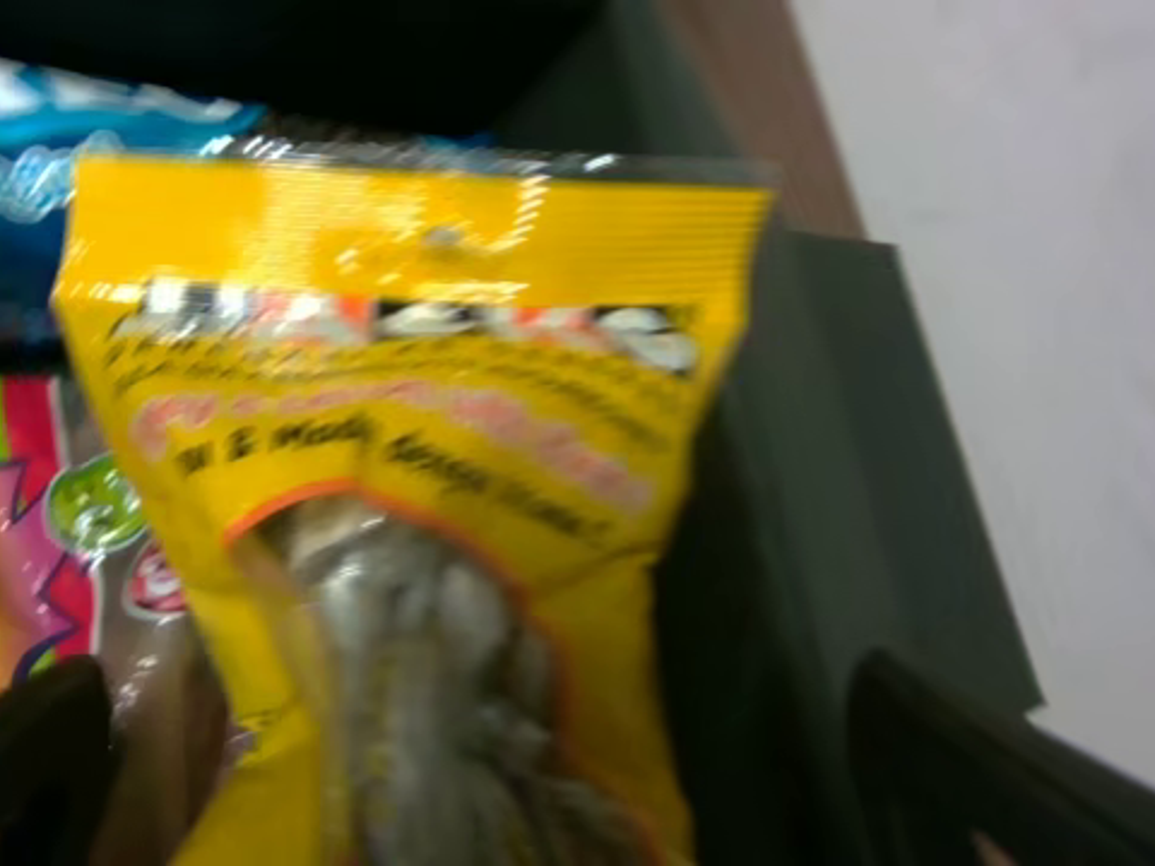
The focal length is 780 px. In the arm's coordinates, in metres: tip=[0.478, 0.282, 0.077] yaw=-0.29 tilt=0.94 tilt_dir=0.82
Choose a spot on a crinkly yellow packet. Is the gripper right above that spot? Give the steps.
Crinkly yellow packet: pixel (403, 337)
Going straight down, the gripper lands at: (295, 723)
Error right in the image ≈ -0.011 m, after correcting for the viewing angle (in raw pixels, the point is right of the landing spot)
Error up in the image ≈ 0.048 m
Image right, in the arm's axes = (cos(yaw), sin(yaw)) = (cos(-0.29), sin(-0.29)) = (0.958, -0.286)
Image up, in the arm's axes = (-sin(yaw), cos(yaw)) = (0.286, 0.958)
Move = error right × image right + error up × image up = -0.011 × (0.958, -0.286) + 0.048 × (0.286, 0.958) = (0.003, 0.049) m
Target = tip + move = (0.478, 0.282) + (0.003, 0.049) = (0.481, 0.331) m
Distance to move = √(0.003² + 0.049²) = 0.049 m
Lined up (within 0.02 m)? 0.049 ≥ 0.02, so no
